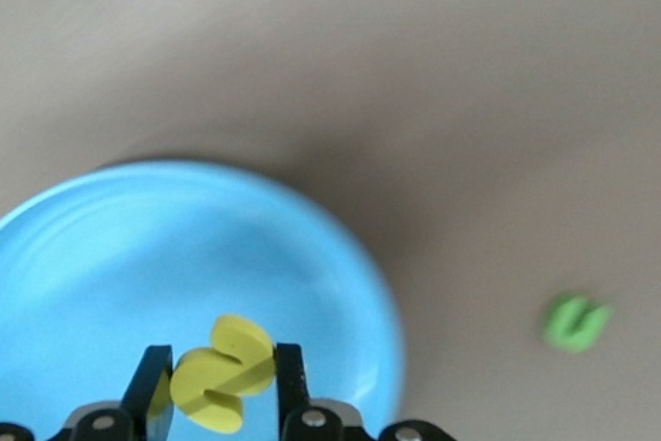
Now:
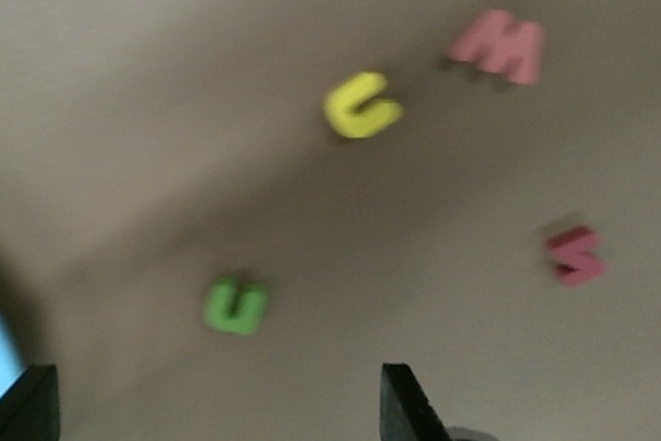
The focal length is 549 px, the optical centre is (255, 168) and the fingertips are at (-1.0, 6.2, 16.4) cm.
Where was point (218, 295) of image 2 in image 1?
[569, 306]
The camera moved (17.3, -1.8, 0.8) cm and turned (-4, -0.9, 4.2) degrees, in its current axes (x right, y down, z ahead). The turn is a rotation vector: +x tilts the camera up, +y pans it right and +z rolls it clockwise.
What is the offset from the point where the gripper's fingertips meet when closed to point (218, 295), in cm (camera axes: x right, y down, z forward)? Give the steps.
In image 1: (569, 306)
Lens distortion: small
Without the rotation = (569, 306) rotated by (4, 0.9, -4.2) degrees = (584, 244)
Disparity in x = 584 - 218 = 366 px
Pixels from centre = 584 - 255 = 329 px
Depth = (focal length * move right - pixels from centre * move ahead) / disparity = (549 * 17.3 - 329 * 0.8) / 366 = (9497.7 - 263.2) / 366 = 9234.5 / 366 = 25.2 cm
Right of the camera = (x - centre x) * depth / focal length = (218 - 255) * 25.2 / 549 = -1.7 cm
Down from the camera = (y - centre y) * depth / focal length = (295 - 168) * 25.2 / 549 = 5.8 cm
From the fingertips = (right, down, depth) - fingertips = (-1.7, 5.8, 25.2) - (-1.0, 6.2, 16.4) = (-0.7, -0.4, 8.8) cm
Would the fingertips close on that exact spot? no
